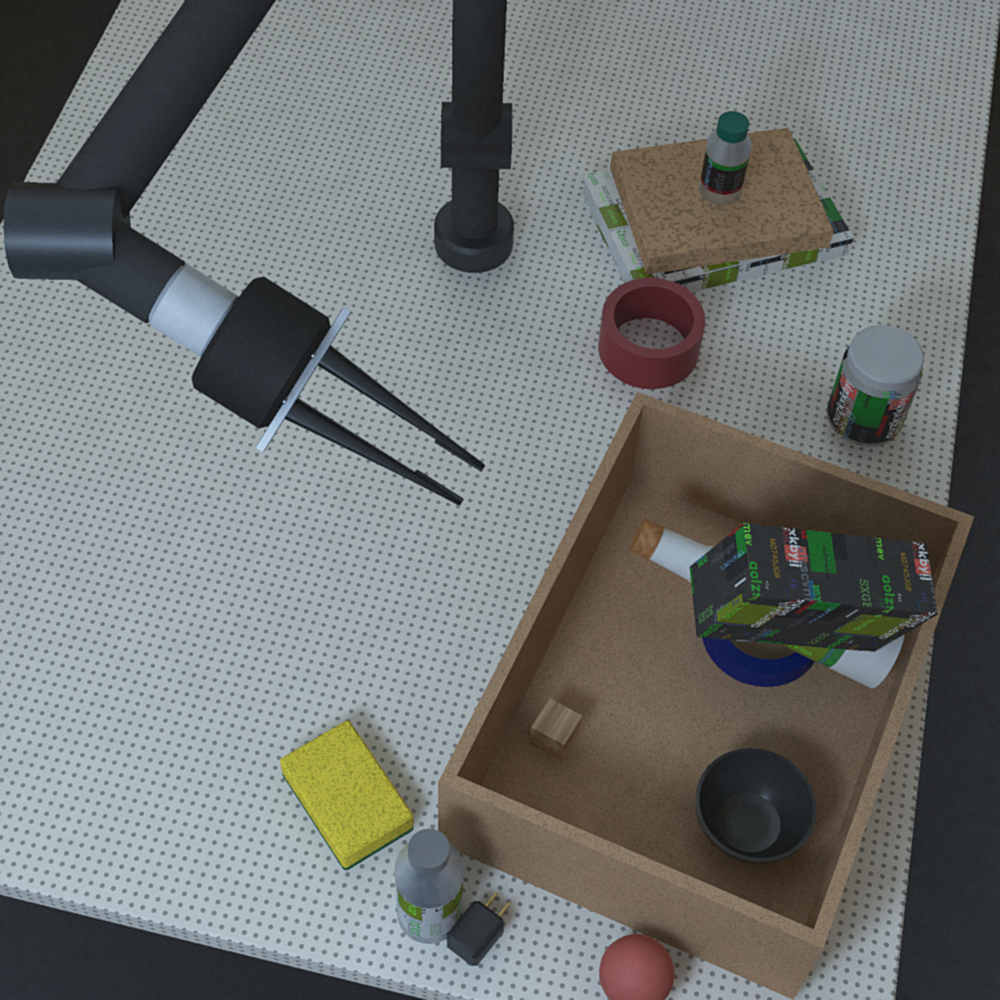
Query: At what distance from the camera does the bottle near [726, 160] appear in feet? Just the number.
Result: 5.3
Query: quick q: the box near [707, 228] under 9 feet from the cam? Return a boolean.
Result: True
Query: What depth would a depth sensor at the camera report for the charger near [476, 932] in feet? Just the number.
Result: 4.2
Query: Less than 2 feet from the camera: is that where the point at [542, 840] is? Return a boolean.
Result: False
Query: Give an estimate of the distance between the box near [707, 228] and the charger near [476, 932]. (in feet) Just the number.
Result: 2.4
